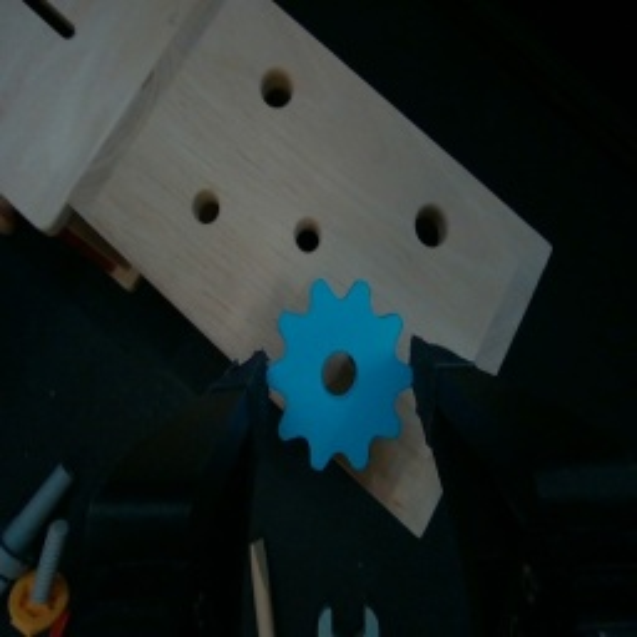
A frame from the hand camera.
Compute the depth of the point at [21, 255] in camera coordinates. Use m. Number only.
0.241
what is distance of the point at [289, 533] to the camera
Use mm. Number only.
236
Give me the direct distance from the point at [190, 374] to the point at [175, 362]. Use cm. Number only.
1.1
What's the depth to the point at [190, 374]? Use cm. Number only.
23.6
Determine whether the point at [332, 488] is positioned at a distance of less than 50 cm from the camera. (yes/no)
yes
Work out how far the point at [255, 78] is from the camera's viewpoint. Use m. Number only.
0.160
